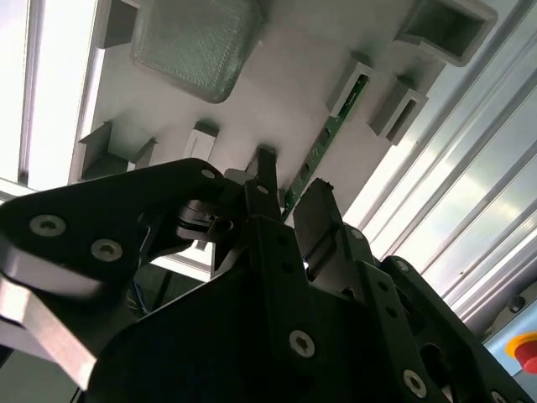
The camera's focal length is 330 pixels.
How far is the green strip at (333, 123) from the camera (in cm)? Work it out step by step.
Actual size ≈ 10.8 cm
Opposite edges: (285, 206), (363, 74)
Apparent size = sqrt((363 - 285)^2 + (206 - 74)^2) = 153 px
Depth = focal length * actual size / apparent size = 330 * 10.8 / 153 = 23.3 cm
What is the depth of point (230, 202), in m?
0.109
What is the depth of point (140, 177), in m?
0.092
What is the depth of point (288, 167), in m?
0.253
